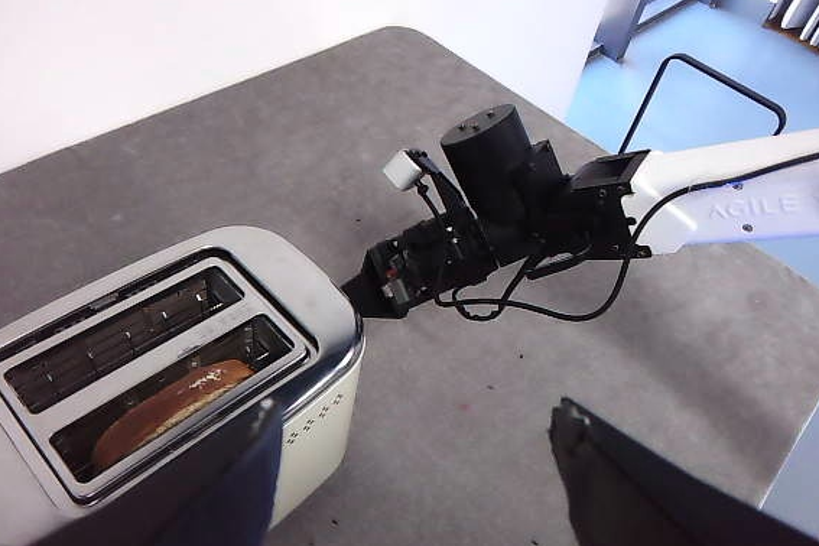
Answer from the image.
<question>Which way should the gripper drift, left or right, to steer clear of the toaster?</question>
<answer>right</answer>
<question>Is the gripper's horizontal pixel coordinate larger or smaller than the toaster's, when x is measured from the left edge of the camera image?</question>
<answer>larger</answer>
